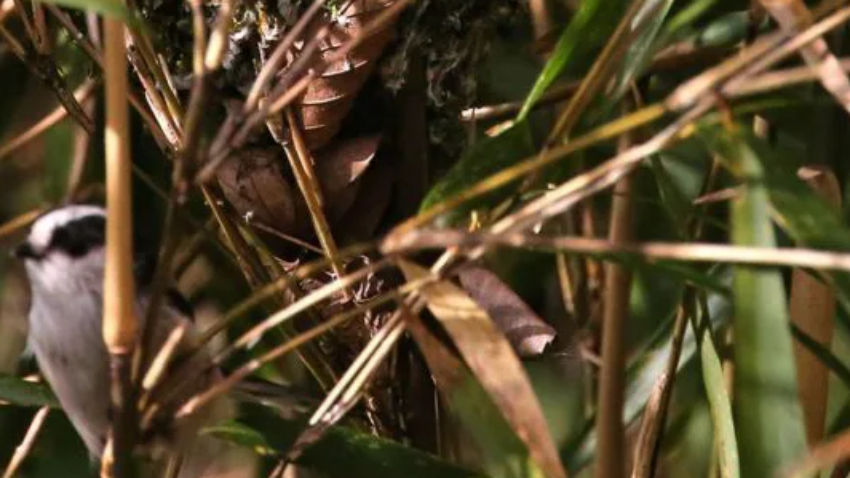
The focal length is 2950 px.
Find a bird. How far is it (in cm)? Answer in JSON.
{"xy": [80, 315], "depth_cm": 83.5}
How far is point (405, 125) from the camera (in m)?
0.768
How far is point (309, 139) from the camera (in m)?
0.766
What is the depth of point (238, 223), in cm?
77.0
